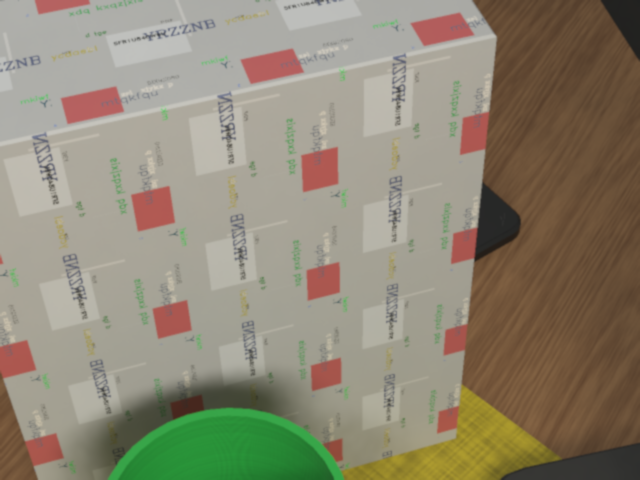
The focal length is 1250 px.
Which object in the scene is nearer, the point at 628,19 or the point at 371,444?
the point at 628,19

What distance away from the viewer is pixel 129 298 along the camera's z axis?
39.6 cm

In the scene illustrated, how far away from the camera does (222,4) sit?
14.83 inches

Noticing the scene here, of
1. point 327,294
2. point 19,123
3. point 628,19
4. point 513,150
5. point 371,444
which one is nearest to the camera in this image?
point 19,123

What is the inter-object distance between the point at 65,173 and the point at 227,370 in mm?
114

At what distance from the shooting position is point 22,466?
0.515 meters

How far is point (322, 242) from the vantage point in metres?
0.405

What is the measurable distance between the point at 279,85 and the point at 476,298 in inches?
9.59

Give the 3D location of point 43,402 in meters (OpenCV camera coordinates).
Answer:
(-0.093, 0.054, 0.419)

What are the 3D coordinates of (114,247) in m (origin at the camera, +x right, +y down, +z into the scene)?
(-0.062, 0.002, 0.378)

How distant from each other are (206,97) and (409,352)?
0.509ft

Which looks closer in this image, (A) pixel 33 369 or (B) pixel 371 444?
(A) pixel 33 369

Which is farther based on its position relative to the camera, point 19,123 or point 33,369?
point 33,369

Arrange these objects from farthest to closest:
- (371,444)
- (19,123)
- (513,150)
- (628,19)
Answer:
(513,150) > (371,444) > (628,19) > (19,123)

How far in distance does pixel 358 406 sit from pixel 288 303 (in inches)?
2.95

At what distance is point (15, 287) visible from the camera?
377mm

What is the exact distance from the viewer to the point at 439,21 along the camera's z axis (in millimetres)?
369

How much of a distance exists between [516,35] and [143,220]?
1.249 ft

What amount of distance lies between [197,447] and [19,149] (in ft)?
0.423

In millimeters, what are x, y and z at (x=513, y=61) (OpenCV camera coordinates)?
(106, -98, 685)

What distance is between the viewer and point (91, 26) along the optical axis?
37.1 centimetres

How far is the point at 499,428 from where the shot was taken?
1.707 feet

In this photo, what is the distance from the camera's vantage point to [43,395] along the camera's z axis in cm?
41.6
